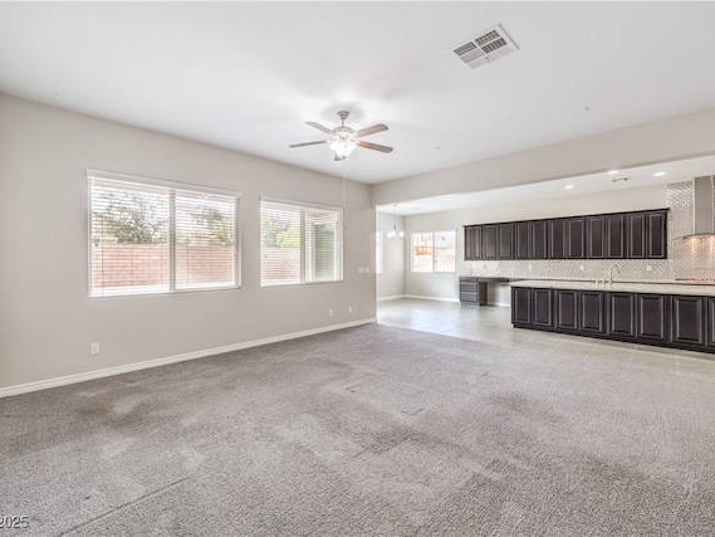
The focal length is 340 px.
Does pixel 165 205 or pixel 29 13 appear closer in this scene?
pixel 29 13

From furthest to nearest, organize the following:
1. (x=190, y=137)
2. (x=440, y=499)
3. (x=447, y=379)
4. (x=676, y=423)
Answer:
1. (x=190, y=137)
2. (x=447, y=379)
3. (x=676, y=423)
4. (x=440, y=499)

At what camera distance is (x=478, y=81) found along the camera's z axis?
3185 millimetres

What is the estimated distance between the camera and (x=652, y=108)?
374cm

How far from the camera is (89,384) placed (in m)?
3.71

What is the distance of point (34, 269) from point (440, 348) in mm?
5051

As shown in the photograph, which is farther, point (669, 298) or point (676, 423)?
point (669, 298)

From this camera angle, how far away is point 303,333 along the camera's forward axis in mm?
6072

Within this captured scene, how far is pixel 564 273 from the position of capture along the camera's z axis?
8.72 meters

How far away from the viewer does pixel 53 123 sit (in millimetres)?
3677

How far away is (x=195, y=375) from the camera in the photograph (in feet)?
13.1

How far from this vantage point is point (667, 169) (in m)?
6.05

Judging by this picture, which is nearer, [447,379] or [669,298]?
[447,379]

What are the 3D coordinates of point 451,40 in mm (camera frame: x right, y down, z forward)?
(730, -1760, 2615)

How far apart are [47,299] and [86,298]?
324mm

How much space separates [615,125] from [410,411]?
4.26 meters

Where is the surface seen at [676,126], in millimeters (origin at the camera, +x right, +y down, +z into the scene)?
(3733, -1660, 3936)

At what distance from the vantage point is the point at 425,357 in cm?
470

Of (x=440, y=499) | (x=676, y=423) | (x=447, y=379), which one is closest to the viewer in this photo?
(x=440, y=499)

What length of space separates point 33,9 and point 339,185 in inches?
190

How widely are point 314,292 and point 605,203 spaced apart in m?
7.20

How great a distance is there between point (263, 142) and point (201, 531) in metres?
4.40

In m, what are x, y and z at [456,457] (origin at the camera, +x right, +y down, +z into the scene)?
(0.68, 1.29, 2.31)
